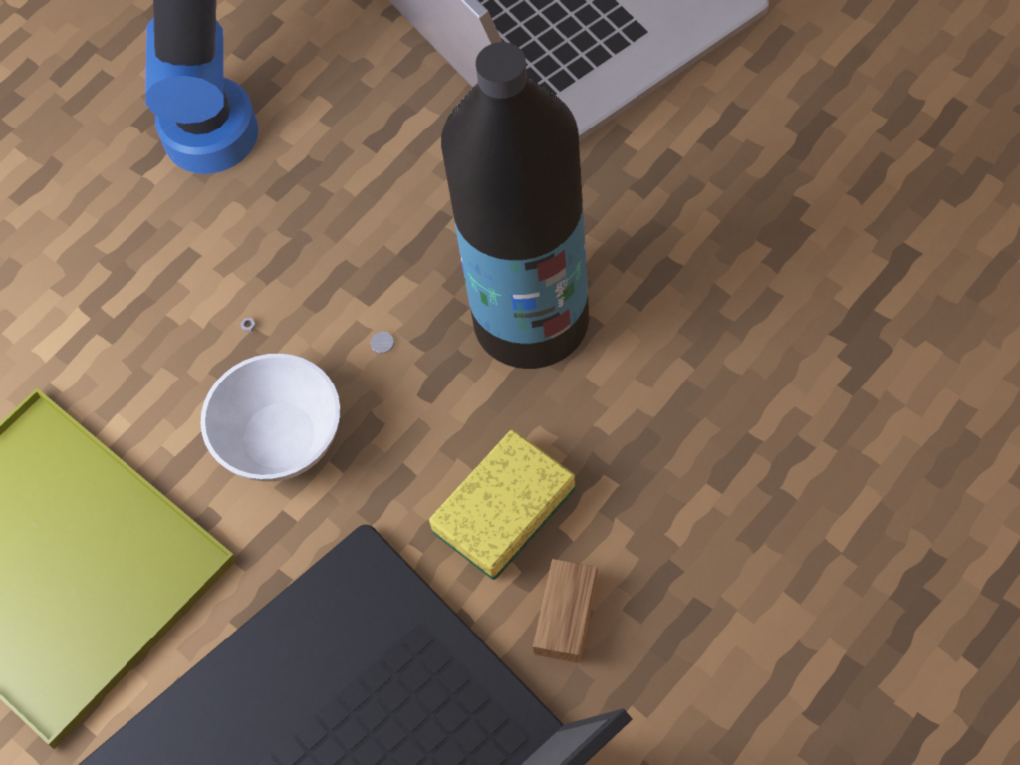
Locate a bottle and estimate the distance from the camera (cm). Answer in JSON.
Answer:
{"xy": [518, 212], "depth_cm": 110.6}

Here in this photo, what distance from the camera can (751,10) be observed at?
55.86 inches

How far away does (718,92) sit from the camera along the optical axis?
1399 mm

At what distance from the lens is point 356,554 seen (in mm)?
1224

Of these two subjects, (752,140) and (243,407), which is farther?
(752,140)

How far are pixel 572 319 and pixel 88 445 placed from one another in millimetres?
370

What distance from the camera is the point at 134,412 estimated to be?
4.270 ft

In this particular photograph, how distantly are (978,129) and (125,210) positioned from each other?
677 mm

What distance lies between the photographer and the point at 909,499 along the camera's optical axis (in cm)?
122.7

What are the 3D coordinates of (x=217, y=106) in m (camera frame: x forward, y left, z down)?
(1.325, 0.223, -0.211)

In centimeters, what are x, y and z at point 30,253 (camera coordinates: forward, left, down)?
(137.3, 37.8, -10.2)

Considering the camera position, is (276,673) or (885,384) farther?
(885,384)

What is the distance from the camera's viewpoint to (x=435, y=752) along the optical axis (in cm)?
115.5

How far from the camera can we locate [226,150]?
54.05 inches

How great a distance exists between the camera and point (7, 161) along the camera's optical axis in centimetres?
141.6

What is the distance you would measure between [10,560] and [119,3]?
0.51m

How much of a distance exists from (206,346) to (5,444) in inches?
6.49

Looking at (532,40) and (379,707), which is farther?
(532,40)

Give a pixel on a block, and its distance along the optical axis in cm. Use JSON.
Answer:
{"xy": [565, 611], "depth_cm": 118.8}
